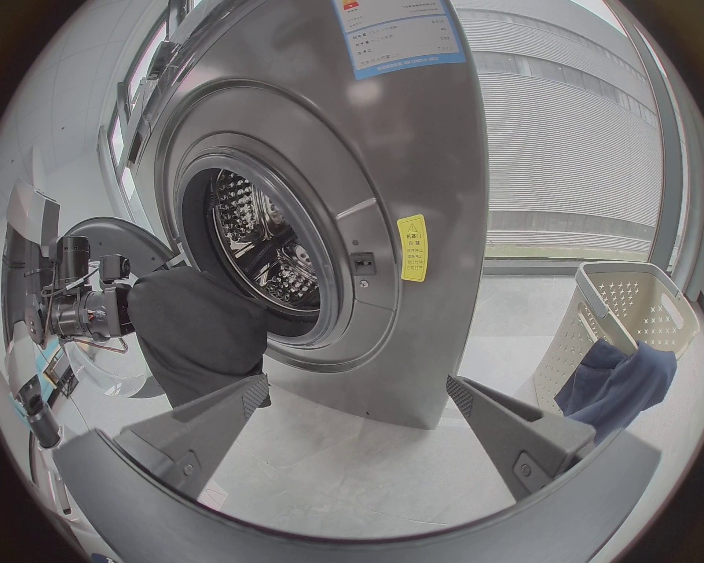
Query: I need the actual distance from the point at (235, 201) to the point at (492, 285), not the on-screen one. Give it in cm. Reply in plain English.
Result: The direct distance between the point at (235, 201) and the point at (492, 285) works out to 103.2 centimeters.
Query: Depth to the point at (506, 142), please. Give it in cm. Reply in plain English.
Result: By my estimate, the point at (506, 142) is 52.6 centimeters from the camera.
Query: Is the camera closer to the point at (235, 201) than to the point at (193, 278)?
Result: No.
Query: How far does the point at (307, 407) lie from the point of view of this shot (cm)? Reply in plain English.
Result: The depth of the point at (307, 407) is 49.8 centimeters.
Query: Camera distance of the point at (326, 418) (cm)? Reply in plain English.
Result: The distance from the camera to the point at (326, 418) comes out to 46.1 centimeters.
Query: Give the depth of the point at (492, 285) relative to the camera. Give it in cm. Reply in plain English.
Result: The distance between the lens and the point at (492, 285) is 73.6 centimeters.
Query: is the point at (425, 123) closer than 6 centimeters to the camera
Result: No.
